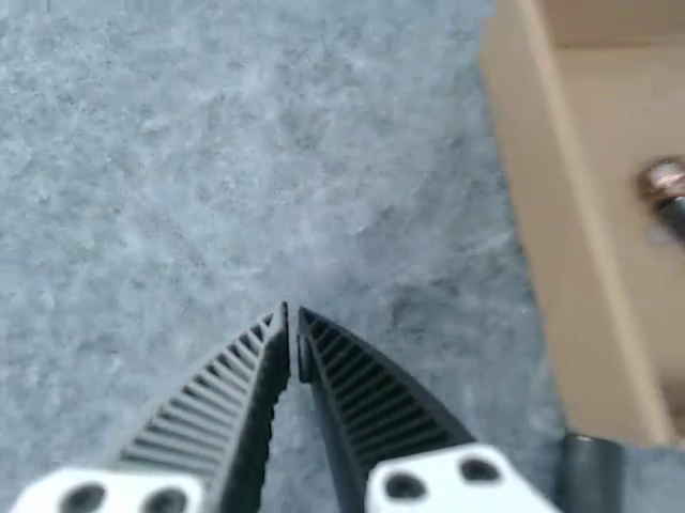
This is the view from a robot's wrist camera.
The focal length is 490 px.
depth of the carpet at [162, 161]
170 mm.
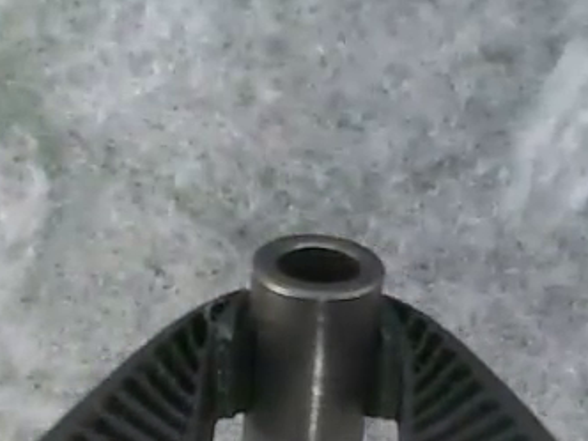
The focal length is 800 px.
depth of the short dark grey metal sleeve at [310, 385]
114 mm.
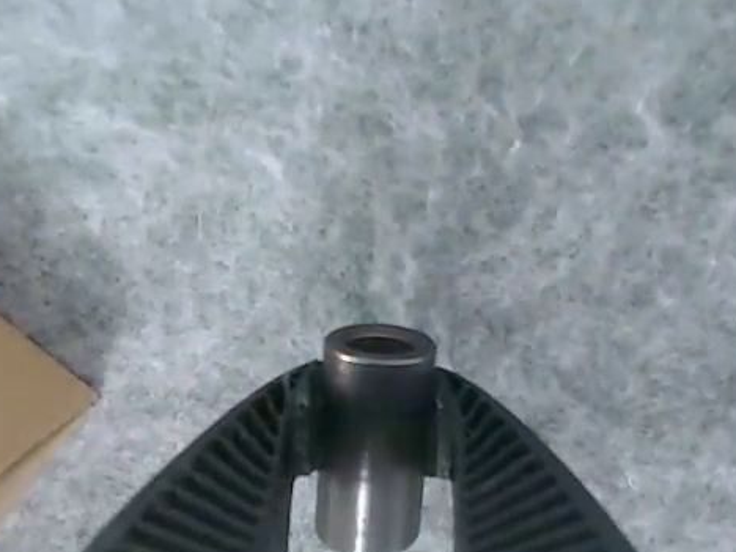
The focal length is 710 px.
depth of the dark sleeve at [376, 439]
115 mm.
